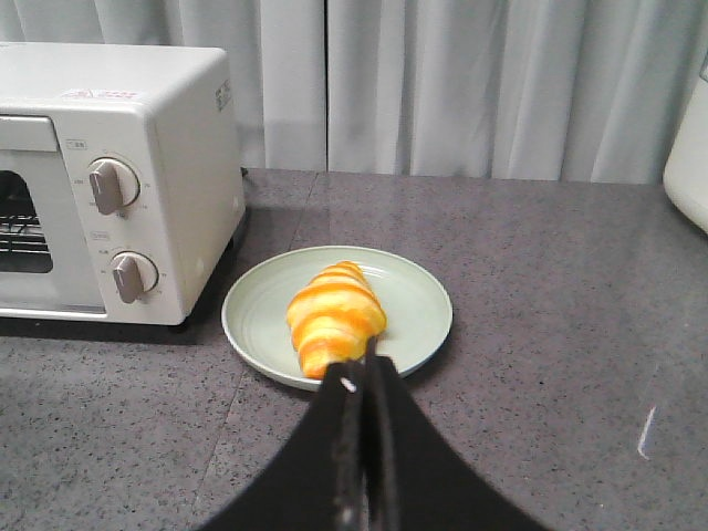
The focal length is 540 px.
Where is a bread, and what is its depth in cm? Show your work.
Location: (335, 314)
Edges: (292, 340), (374, 295)
Size in the image = √((374 - 292)² + (340 - 295)²) = 94 px
True size ≈ 7.5 cm
Depth = focal length · true size / size in the image = 540 · 7.5 / 94 = 43.1 cm
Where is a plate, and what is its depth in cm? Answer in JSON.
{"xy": [416, 304], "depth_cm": 50.1}
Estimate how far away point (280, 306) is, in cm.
50.0
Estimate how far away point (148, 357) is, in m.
0.450
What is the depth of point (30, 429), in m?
0.385
